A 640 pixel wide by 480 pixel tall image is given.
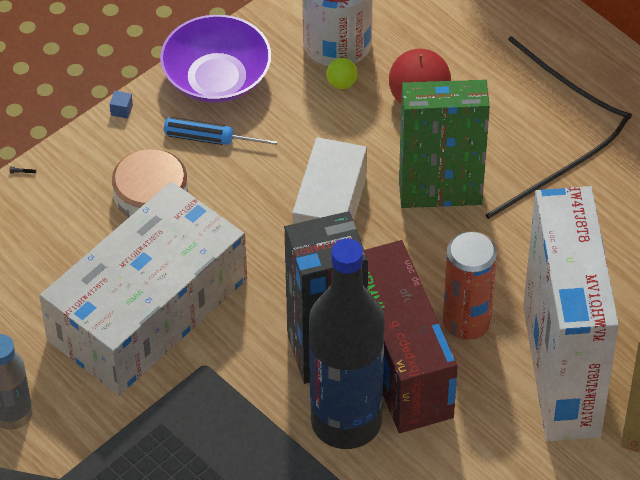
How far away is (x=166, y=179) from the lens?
2776 mm

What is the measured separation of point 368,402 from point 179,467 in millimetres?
211

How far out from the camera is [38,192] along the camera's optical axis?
9.221ft

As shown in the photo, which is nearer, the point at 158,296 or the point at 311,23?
the point at 158,296

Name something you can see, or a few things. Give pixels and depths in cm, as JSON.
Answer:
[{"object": "box", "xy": [331, 180], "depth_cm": 274.6}]

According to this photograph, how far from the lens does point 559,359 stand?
2482mm

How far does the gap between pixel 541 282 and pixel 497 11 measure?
0.53 meters

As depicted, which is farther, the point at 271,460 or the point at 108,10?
the point at 108,10

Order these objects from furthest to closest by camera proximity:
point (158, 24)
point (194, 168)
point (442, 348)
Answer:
point (158, 24) → point (194, 168) → point (442, 348)

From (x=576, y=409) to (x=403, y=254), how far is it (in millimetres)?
249

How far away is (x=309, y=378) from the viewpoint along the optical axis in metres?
2.65

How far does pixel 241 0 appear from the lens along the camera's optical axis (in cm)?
379.6

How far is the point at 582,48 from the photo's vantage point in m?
2.94

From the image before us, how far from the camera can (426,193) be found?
109.18 inches

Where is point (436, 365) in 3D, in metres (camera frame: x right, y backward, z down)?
(0.120, -2.544, 0.129)

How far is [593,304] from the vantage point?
245.7cm

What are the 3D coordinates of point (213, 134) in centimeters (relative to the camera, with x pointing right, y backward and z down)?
(-12.2, -283.6, -12.1)

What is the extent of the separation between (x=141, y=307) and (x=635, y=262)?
0.56m
